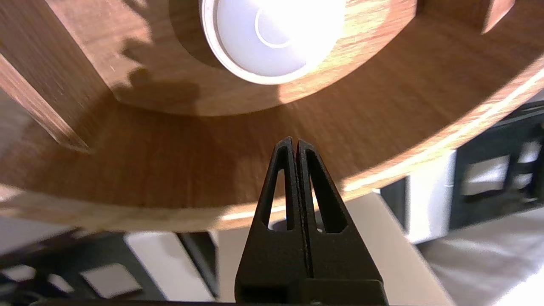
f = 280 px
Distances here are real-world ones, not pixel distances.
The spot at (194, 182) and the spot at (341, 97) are 0.132 meters apart.
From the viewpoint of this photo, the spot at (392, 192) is 0.327 meters away.
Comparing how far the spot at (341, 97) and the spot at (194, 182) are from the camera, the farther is the spot at (341, 97).
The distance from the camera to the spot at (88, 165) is 0.164 meters.
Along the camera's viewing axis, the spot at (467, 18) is 0.178 meters out.
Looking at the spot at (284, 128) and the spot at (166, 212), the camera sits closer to the spot at (166, 212).
